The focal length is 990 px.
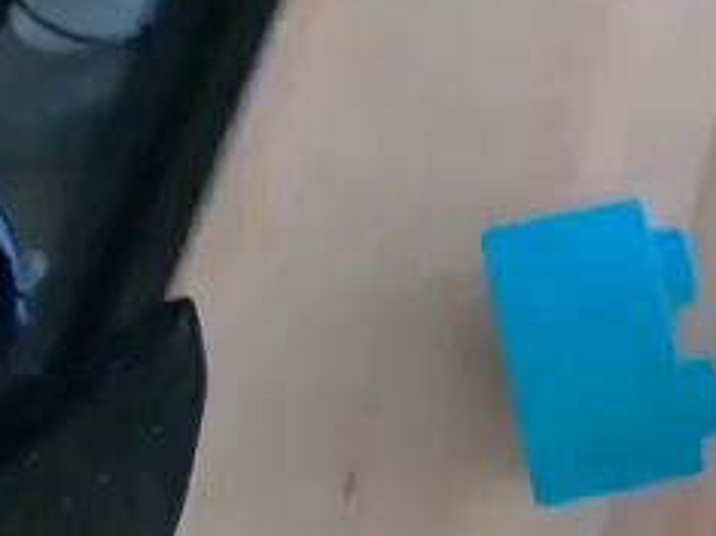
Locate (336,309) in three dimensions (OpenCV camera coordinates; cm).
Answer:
(-0.3, 0.6, 15.0)

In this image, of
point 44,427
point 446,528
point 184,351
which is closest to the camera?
point 44,427

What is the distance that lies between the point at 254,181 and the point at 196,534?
2.05 inches

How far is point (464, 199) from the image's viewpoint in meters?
0.148

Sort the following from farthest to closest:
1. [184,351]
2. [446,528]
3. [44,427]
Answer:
[446,528] > [184,351] > [44,427]

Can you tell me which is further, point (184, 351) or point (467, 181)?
point (467, 181)

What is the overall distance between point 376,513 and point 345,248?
38 mm

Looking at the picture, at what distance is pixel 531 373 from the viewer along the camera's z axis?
113mm

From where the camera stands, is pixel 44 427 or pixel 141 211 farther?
pixel 141 211

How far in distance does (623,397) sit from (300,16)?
8.1 cm

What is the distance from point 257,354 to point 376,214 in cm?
2.7

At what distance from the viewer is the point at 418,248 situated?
0.149 m

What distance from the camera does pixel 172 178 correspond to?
0.157 meters

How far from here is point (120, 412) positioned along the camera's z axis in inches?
3.52

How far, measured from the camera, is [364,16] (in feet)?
0.509

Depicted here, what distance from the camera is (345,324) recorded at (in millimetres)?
149

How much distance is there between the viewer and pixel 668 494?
137mm

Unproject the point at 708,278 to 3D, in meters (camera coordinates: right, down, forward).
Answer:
(0.051, 0.002, 0.140)

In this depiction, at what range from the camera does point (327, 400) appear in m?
0.148

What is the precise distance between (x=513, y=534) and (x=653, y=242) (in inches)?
1.97

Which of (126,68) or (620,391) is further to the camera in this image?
(126,68)

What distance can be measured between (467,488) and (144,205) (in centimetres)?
6.5

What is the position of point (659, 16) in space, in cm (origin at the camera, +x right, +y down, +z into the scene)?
(4.6, -3.9, 14.6)
